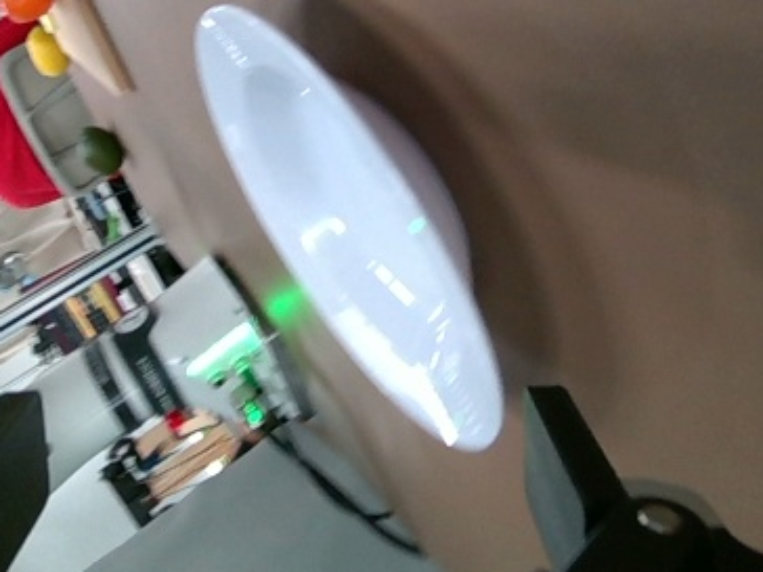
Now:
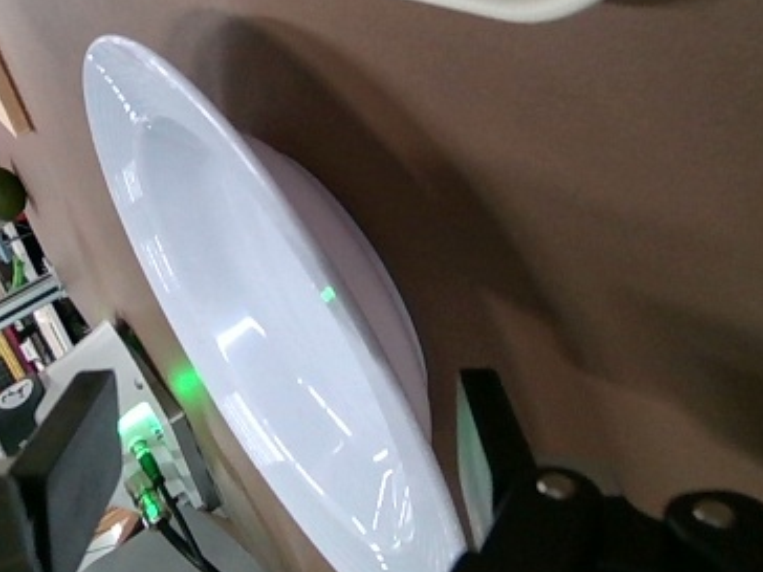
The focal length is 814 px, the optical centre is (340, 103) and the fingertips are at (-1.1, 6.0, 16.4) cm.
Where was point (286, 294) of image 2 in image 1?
[362, 199]
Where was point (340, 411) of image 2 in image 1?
[406, 281]
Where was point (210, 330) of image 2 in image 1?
[304, 234]
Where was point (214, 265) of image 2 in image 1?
[306, 182]
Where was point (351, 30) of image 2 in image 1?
out of view
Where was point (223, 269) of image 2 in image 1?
[313, 184]
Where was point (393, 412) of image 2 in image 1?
[446, 277]
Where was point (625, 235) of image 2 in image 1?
[578, 121]
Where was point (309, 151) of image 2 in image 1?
[374, 85]
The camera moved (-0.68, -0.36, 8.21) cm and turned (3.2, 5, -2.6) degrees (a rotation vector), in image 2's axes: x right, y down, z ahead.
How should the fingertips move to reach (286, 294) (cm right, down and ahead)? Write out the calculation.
Match in image 1: (362, 199)
Lens distortion: small
With the camera's turn undone = (362, 199) rotated by (-3.2, -5, 2.6) degrees = (285, 245)
Shift in y = 245 - 294 = -49 px
Pixels from centre = 245 - 103 = 142 px
Depth = (focal length * move down - pixels from centre * move ahead) / shift = (814 * (-0.36) - 142 * 8.21) / (-49) = (-293.04 - 1165.82) / (-49) = -1458.86 / (-49) = 29.8 cm
Right of the camera = (x - centre x) * depth / focal length = (286 - 340) * 29.8 / 814 = -2.0 cm
Down from the camera = (y - centre y) * depth / focal length = (294 - 103) * 29.8 / 814 = 7.0 cm
From the fingertips = (right, down, depth) - fingertips = (-2.0, 7.0, 29.8) - (-1.1, 6.0, 16.4) = (-0.9, 1.0, 13.4) cm
Between the fingers? no
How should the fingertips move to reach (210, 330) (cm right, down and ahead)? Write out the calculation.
Match in image 1: (304, 234)
Lens distortion: small
With the camera's turn undone = (304, 234) rotated by (-3.2, -5, 2.6) degrees = (225, 279)
Shift in y = 279 - 330 = -51 px
Pixels from centre = 279 - 103 = 176 px
Depth = (focal length * move down - pixels from centre * move ahead) / shift = (814 * (-0.36) - 176 * 8.21) / (-51) = (-293.04 - 1444.96) / (-51) = -1738 / (-51) = 34.1 cm
Right of the camera = (x - centre x) * depth / focal length = (210 - 340) * 34.1 / 814 = -5.4 cm
Down from the camera = (y - centre y) * depth / focal length = (330 - 103) * 34.1 / 814 = 9.5 cm
From the fingertips = (right, down, depth) - fingertips = (-5.4, 9.5, 34.1) - (-1.1, 6.0, 16.4) = (-4.3, 3.5, 17.7) cm
Between the fingers? no
